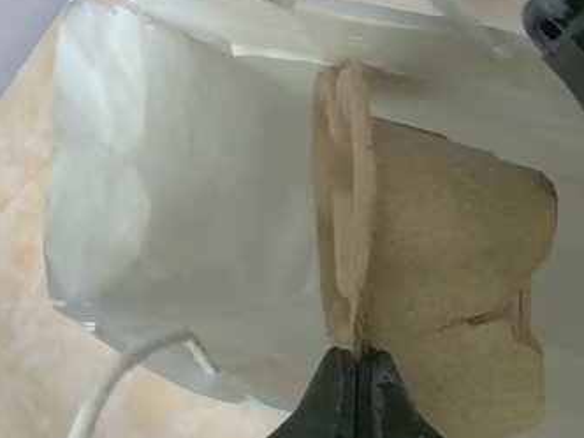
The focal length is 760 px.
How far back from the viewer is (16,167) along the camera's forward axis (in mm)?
649

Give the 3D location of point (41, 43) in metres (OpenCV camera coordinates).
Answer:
(-0.203, -0.143, 0.653)

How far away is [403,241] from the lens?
0.14 meters

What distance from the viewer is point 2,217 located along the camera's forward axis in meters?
0.65

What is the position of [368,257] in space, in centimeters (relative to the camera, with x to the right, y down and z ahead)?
(1.5, 0.7, 14.1)

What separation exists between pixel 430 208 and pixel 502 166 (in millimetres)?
25

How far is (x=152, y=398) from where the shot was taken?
56.5 centimetres

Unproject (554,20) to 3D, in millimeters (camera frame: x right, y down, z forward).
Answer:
(41, -31, 116)

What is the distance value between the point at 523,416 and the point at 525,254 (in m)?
0.04

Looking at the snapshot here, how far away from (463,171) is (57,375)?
0.52 m

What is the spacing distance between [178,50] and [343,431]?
197 mm

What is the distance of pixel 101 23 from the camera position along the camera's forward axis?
0.882 ft

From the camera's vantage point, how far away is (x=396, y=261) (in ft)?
0.47

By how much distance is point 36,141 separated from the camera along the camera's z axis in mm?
643

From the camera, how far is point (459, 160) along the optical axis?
156mm

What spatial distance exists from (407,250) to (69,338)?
508 mm

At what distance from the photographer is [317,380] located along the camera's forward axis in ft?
0.40
